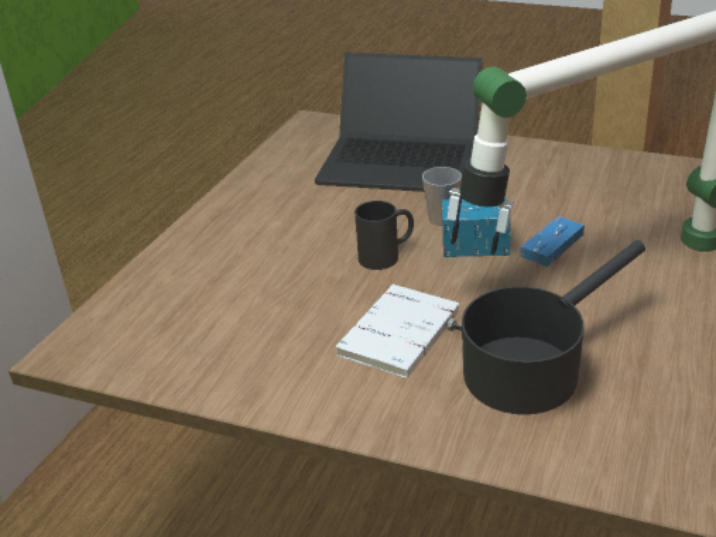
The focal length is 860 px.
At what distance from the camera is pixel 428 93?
185.3 cm

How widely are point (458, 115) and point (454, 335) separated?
0.682m

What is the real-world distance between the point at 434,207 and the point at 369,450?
0.563 meters

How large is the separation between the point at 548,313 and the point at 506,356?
0.090 meters

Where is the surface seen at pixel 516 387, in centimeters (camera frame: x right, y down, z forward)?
(21.2, 16.0, 114.4)

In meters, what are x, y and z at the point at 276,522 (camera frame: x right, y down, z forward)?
(-0.203, 0.636, 2.236)

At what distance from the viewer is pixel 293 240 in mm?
1580

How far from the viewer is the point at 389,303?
1375mm

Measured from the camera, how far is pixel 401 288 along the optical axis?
140.4 cm

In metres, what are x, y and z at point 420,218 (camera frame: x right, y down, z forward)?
(0.118, -0.095, 1.617)

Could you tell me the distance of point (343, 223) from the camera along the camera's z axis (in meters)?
1.618

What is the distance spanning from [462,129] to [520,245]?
420mm

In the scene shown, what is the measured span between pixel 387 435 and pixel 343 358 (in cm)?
17.5

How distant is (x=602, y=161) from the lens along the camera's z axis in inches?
69.29

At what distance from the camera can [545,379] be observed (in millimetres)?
1136

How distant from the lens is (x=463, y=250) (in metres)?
1.492

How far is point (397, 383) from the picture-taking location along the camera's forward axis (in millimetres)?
1242
